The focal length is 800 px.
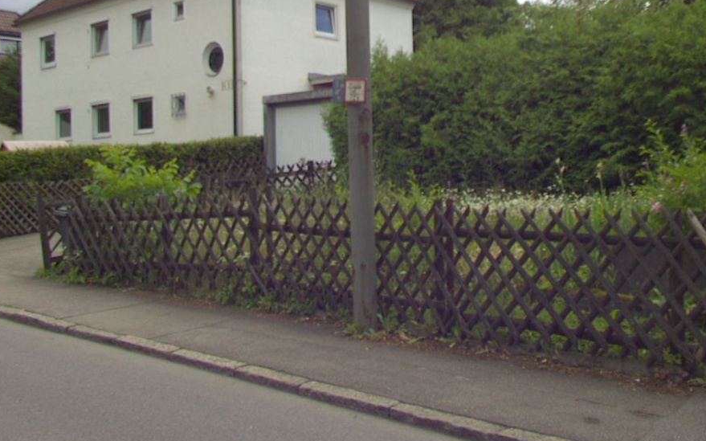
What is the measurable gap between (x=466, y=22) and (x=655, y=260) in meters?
45.2

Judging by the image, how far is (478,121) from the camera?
10793 mm

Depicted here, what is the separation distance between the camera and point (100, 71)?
1097 inches

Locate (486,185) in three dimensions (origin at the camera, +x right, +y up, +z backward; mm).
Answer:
(1758, 452, -10587)

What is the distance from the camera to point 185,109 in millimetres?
24756

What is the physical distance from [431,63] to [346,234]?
5.13 metres

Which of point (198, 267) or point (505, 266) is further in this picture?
point (198, 267)

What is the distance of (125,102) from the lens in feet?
88.3

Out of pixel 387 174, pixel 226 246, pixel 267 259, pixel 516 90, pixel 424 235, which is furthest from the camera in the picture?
pixel 387 174

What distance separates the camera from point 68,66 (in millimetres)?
29217

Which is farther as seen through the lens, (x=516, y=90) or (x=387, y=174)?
(x=387, y=174)

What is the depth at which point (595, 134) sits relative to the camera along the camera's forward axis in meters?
9.62

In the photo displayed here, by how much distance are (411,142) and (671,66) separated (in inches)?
143

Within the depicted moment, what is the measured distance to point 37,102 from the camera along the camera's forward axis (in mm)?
30804

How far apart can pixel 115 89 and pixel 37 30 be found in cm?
598

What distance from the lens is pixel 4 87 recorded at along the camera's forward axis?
35009 millimetres

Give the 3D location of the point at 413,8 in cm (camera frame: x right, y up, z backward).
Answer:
(224, 768, -2928)

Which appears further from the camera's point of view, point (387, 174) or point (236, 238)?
point (387, 174)

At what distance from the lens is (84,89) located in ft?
93.8

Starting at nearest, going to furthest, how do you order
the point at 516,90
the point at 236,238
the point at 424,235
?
the point at 424,235
the point at 236,238
the point at 516,90

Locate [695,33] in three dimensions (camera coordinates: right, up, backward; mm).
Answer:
(4040, 2142, -9291)

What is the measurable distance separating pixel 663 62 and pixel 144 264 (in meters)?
6.54

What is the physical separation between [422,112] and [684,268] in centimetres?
588
